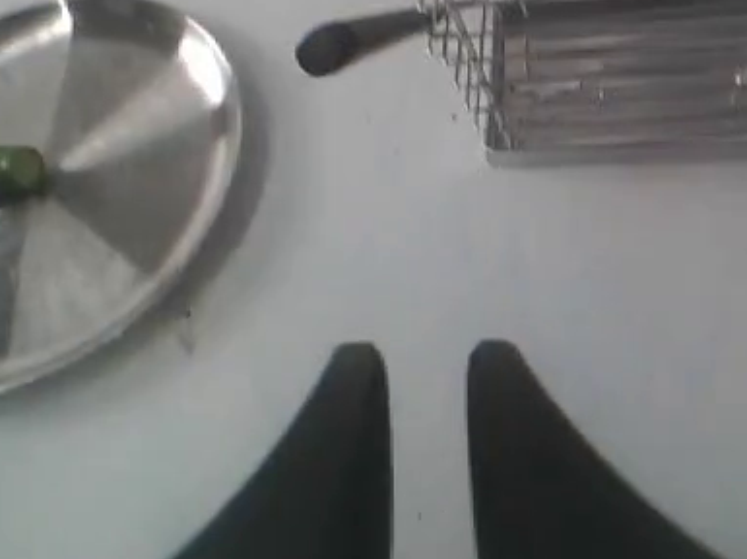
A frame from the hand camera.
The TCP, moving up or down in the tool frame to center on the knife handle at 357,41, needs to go 0.048 m down.
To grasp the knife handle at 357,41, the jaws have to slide left.
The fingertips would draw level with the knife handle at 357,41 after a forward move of 0.446 m.
